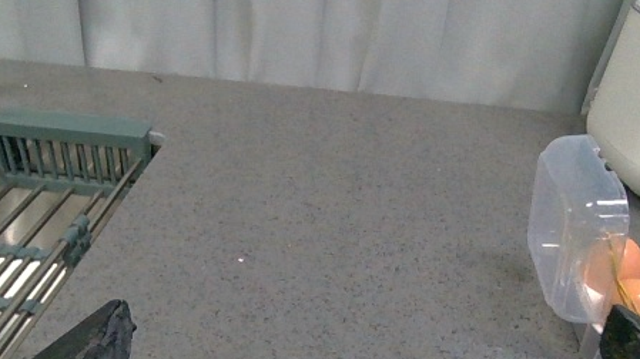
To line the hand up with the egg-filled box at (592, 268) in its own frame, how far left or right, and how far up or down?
right 0.156 m, down 0.121 m

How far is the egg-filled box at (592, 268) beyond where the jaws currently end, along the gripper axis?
0.192 m

